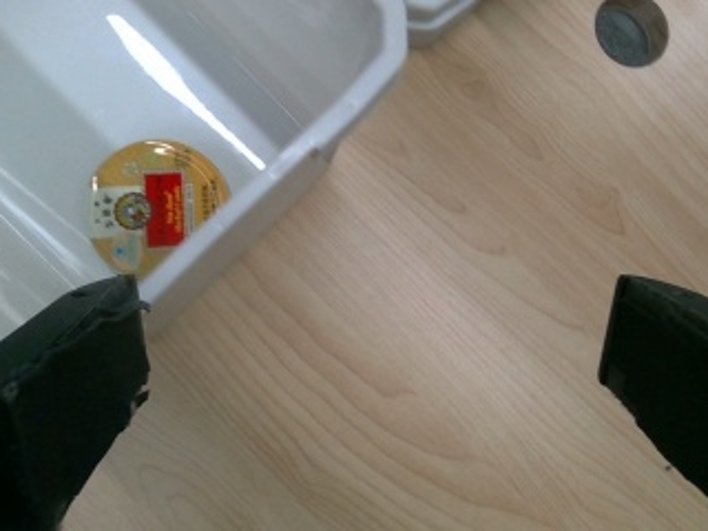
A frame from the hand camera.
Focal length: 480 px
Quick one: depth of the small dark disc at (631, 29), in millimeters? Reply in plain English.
Along the camera's viewing axis, the small dark disc at (631, 29) is 306 mm out.

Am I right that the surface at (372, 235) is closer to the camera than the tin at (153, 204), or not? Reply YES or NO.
NO

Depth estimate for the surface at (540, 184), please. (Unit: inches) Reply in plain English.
The camera is separated from the surface at (540, 184) by 11.3 in.

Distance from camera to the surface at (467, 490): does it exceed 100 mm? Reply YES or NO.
YES

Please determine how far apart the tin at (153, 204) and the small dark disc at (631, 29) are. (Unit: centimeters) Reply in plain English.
From the tin at (153, 204) to the small dark disc at (631, 29) it is 30.5 cm.

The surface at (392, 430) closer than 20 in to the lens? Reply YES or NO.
YES

